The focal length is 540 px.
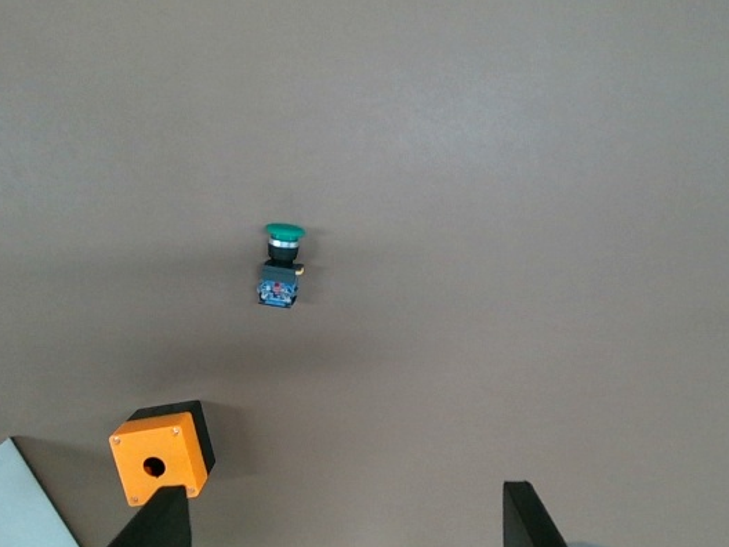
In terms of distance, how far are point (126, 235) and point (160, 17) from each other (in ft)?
0.684

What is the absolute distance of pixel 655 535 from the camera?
598 mm

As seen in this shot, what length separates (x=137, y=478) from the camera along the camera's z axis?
0.521m

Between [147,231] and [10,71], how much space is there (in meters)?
0.189

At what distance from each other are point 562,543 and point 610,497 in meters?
0.572

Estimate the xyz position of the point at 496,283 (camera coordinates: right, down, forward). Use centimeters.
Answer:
(13.6, 1.1, 54.8)

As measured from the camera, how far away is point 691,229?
536 millimetres

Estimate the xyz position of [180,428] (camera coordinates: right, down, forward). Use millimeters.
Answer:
(-178, 150, 514)

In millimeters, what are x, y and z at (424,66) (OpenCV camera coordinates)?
(57, -195, 512)

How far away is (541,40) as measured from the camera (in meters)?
0.507

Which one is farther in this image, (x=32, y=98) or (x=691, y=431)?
(x=691, y=431)

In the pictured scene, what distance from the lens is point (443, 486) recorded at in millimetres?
590

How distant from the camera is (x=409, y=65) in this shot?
20.17 inches

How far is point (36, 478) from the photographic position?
590 mm

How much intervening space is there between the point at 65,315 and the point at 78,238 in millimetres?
83

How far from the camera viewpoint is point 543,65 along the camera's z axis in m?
0.511

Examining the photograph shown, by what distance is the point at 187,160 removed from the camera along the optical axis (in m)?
0.531

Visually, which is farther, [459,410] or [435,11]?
[459,410]

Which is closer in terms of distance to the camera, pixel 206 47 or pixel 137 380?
pixel 206 47

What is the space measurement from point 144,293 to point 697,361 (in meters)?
0.592

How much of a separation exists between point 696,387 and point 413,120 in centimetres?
42.0
